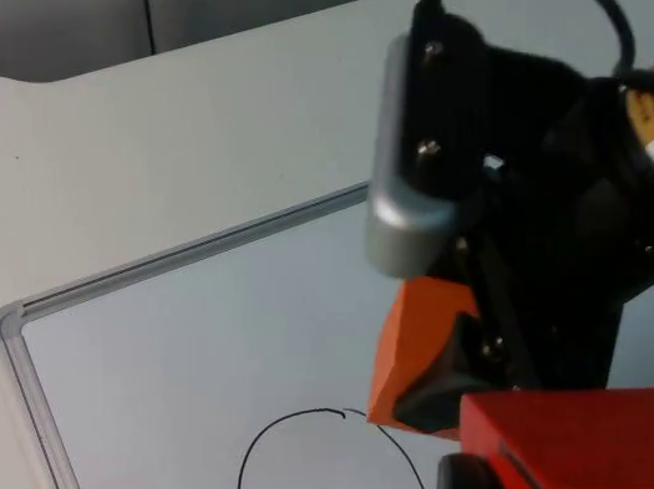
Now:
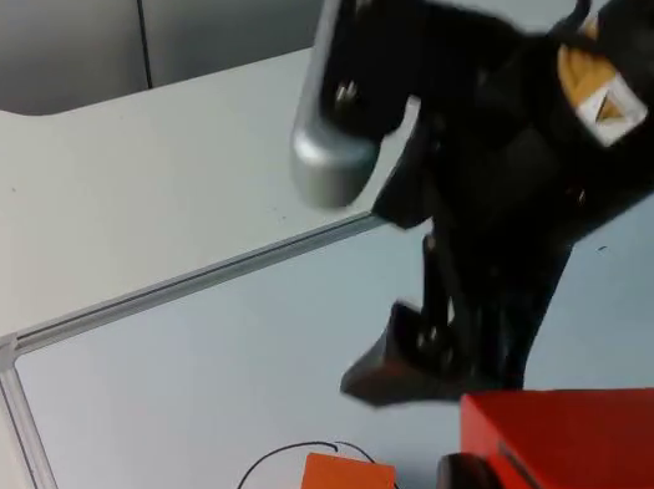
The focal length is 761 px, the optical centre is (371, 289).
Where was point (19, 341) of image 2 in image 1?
[25, 308]
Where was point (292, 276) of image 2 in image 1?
[298, 245]
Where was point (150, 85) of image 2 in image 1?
[151, 51]
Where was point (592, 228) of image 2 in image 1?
moved
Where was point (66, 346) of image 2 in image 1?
[73, 315]
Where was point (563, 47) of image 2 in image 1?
moved
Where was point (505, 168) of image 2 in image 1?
moved
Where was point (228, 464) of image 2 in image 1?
[237, 432]
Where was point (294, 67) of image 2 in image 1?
[298, 32]
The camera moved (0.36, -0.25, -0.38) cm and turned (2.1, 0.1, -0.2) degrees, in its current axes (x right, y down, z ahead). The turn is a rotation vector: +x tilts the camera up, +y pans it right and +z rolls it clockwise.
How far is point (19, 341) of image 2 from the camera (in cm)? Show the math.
Same point in image 1: (25, 308)
Lens distortion: small
With the camera's turn undone = (25, 308) rotated by (-2.1, -0.1, 0.2) degrees = (23, 335)
Shift in y = 335 - 341 = -6 px, too small to triangulate
Estimated depth ≈ 48.8 cm
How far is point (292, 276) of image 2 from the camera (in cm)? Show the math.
Same point in image 1: (298, 245)
Lens distortion: small
With the camera's turn undone = (298, 245) rotated by (-2.1, -0.1, 0.2) degrees = (297, 273)
Shift in x = 297 - 292 = 5 px, too small to triangulate
Estimated depth ≈ 54.6 cm
